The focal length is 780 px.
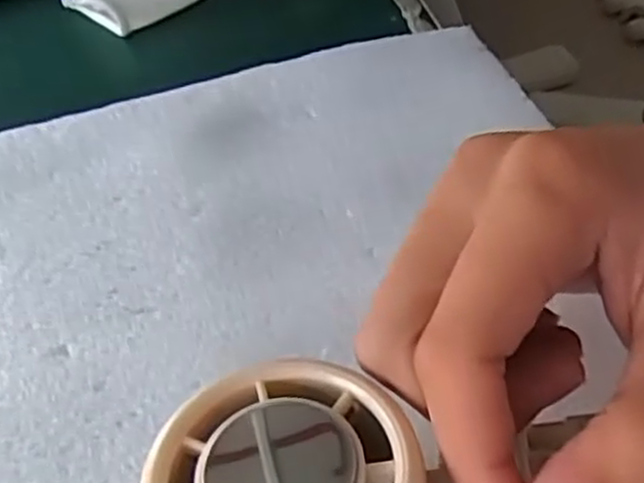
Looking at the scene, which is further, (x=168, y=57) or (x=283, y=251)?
(x=168, y=57)

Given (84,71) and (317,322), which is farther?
(84,71)

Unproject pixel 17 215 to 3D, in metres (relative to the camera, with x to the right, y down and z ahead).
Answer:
(-0.113, -0.009, 0.306)

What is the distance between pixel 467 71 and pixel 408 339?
0.20 meters

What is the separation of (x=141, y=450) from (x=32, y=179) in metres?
0.15

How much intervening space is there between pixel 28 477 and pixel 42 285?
0.08 meters

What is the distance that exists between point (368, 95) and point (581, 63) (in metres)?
0.36

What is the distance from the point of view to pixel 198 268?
26.8 cm

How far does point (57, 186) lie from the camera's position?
1.039 ft

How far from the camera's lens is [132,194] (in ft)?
0.99

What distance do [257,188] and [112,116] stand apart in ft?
0.29

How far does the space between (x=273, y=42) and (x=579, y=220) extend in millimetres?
314

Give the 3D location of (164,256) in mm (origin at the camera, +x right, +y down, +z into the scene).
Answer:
(-53, 6, 274)

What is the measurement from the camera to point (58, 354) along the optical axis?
0.25 metres

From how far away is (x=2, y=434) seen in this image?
0.23m

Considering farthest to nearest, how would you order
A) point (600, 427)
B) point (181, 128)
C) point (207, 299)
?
point (181, 128), point (207, 299), point (600, 427)

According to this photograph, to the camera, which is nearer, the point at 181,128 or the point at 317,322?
the point at 317,322

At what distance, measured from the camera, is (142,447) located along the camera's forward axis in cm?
22.0

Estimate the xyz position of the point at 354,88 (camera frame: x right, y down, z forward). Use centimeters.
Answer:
(1.5, -6.4, 33.7)

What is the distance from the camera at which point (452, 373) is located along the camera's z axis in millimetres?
147

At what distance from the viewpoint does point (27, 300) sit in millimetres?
273

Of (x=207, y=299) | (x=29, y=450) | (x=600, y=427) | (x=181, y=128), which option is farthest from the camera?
(x=181, y=128)

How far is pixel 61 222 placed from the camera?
298 mm
